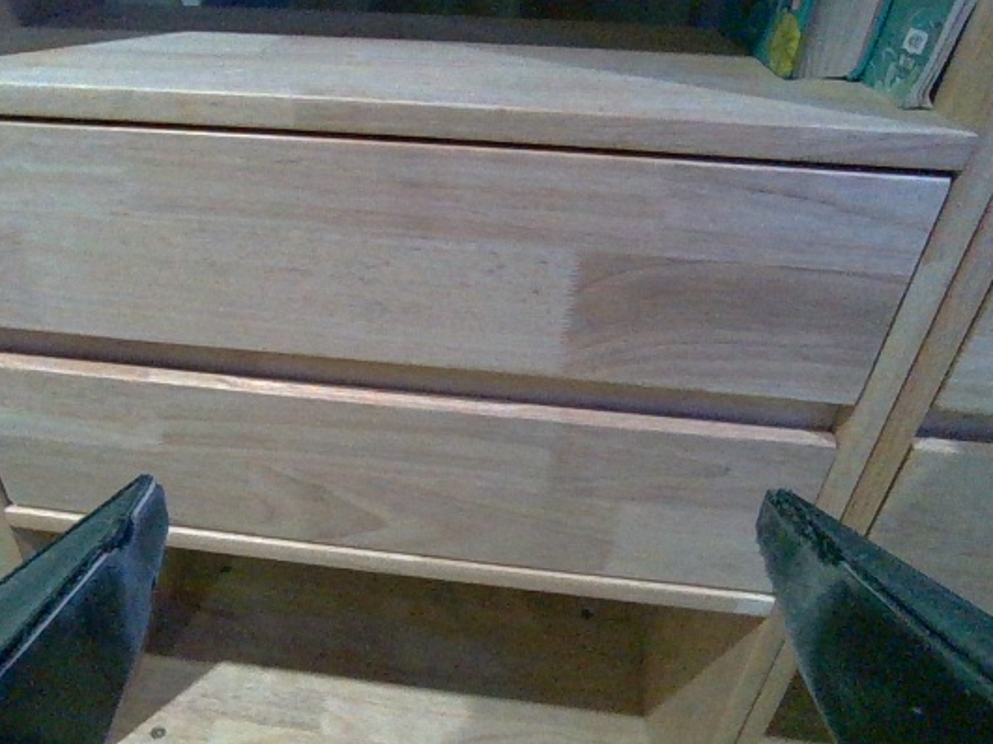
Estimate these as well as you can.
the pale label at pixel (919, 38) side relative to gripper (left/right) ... Right
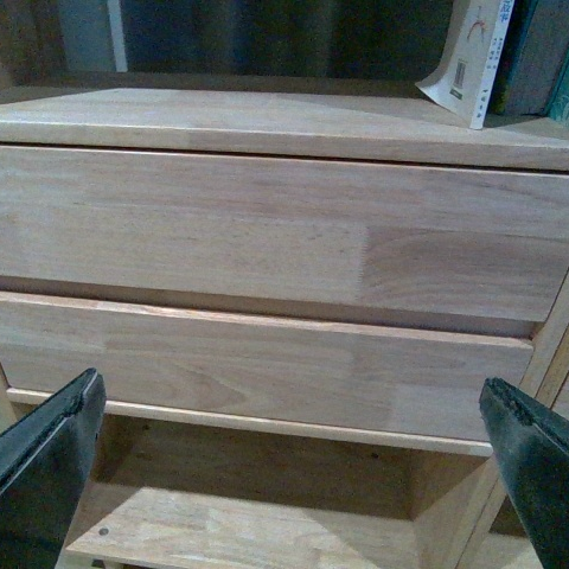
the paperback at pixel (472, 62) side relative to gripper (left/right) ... Right
